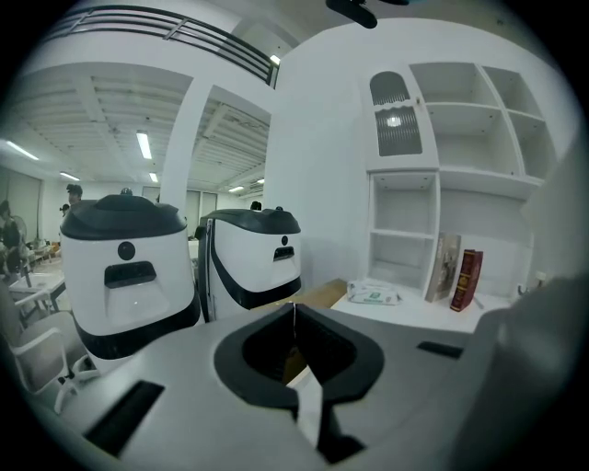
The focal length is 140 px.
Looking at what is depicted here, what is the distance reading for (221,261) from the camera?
2.181ft

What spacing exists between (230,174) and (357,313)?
5.118 meters

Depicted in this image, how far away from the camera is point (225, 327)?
6.6 centimetres

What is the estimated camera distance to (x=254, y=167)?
3.892 m

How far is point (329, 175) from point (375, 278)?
2.476ft

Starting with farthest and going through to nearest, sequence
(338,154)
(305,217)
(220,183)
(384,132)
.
(220,183) > (305,217) > (338,154) > (384,132)

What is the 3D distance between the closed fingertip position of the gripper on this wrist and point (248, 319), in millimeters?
49

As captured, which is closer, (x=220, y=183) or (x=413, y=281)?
(x=413, y=281)

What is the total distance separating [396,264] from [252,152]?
3469mm

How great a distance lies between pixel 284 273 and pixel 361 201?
0.642m

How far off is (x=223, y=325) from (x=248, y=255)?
23.56 inches

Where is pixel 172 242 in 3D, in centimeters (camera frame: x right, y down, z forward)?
(-43.7, 2.8, 40.8)

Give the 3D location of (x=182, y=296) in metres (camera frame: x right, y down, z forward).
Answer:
(-0.435, 0.243, 0.432)

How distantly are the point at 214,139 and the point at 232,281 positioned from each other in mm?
2999

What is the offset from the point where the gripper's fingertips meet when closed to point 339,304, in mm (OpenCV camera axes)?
(143, 182, 315)

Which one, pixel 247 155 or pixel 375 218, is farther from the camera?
pixel 247 155

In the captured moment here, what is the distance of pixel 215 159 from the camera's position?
3.188 meters

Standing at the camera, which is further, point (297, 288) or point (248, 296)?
point (297, 288)

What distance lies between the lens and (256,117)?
1.468 m

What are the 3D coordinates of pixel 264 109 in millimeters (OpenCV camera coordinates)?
(-361, -1553, 1347)

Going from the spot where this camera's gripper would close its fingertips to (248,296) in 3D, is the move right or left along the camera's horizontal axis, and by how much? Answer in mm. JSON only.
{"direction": "left", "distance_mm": 227}

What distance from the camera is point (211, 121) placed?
5.212 feet

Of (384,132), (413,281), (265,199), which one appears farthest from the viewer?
(265,199)

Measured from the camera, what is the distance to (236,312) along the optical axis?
619 millimetres

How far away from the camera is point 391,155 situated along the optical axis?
18.24 inches

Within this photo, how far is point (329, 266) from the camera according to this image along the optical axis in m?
0.982

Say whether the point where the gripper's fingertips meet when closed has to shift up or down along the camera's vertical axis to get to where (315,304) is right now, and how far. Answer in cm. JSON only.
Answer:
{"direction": "down", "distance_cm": 25.0}
